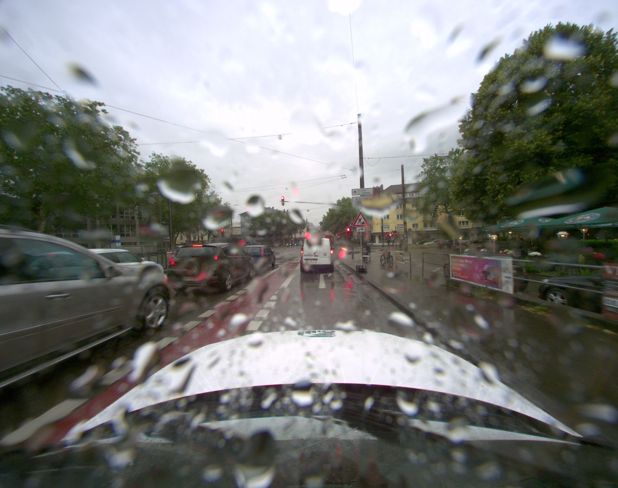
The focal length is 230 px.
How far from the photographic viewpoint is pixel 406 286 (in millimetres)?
7450

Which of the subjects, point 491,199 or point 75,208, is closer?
point 491,199

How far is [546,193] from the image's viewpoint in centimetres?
1978

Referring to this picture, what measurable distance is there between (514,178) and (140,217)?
209 feet

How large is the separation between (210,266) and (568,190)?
76.3ft

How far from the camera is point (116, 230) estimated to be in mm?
51029

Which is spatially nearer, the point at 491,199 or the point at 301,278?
the point at 301,278

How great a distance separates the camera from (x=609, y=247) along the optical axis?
14.7 m

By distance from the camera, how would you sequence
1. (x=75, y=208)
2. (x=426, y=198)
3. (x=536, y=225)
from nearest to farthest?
(x=536, y=225) → (x=75, y=208) → (x=426, y=198)

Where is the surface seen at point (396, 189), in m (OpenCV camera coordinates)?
(6.57, -4.16, 18.24)

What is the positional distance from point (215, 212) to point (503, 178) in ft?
166

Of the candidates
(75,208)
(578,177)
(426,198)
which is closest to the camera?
(578,177)

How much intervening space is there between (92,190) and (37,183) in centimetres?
439

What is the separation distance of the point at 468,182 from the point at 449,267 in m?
18.0

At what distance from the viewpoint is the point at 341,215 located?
63.8ft

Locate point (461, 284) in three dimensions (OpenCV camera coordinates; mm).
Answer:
(4459, 1250, 6937)

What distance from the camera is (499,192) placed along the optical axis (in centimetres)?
1888

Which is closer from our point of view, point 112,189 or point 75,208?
point 112,189

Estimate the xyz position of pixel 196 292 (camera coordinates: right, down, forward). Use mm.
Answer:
(-3522, 1502, 6979)

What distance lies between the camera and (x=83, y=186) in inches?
956

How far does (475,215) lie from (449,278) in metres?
18.6

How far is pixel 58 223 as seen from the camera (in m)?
33.6

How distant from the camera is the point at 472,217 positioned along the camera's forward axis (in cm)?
2296
